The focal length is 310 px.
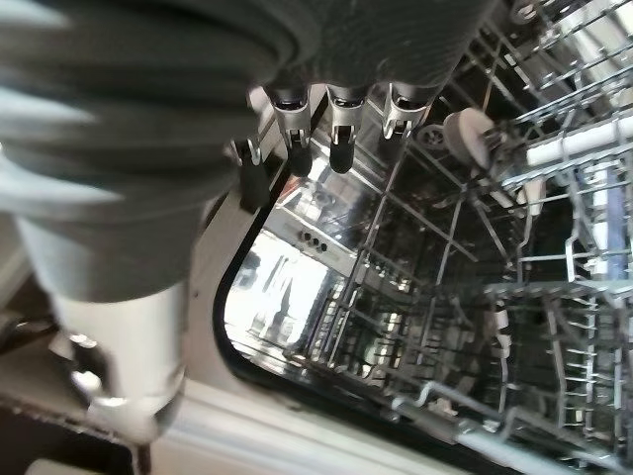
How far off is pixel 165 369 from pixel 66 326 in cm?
2.3

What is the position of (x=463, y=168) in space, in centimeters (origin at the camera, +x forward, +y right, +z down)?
(28.3, 14.7, -7.7)

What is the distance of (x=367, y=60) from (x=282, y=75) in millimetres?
19

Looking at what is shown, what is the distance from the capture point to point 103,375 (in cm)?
6.9

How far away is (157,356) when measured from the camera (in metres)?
0.071

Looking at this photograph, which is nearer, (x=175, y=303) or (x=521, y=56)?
(x=175, y=303)

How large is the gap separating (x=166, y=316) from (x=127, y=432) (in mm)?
39

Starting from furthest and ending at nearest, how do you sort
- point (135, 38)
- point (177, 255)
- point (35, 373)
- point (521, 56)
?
point (521, 56)
point (35, 373)
point (177, 255)
point (135, 38)

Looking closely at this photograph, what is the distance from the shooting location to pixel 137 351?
68 mm

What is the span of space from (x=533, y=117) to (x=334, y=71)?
0.280m

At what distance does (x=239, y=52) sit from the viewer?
4.9cm

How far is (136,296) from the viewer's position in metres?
0.060

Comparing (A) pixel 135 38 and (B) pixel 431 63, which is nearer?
(A) pixel 135 38

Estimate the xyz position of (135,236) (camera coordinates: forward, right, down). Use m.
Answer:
(0.053, -0.028, -0.003)

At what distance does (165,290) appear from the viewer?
0.064 metres

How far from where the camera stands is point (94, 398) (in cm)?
7.4

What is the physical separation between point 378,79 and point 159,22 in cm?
5.5

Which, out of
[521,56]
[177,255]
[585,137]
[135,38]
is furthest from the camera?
[521,56]

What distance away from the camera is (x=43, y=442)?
0.100 meters

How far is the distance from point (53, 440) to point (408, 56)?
15.1 cm

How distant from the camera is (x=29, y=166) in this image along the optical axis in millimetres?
45

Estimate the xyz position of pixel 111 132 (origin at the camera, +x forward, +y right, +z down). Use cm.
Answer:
(4.3, -2.6, -1.7)
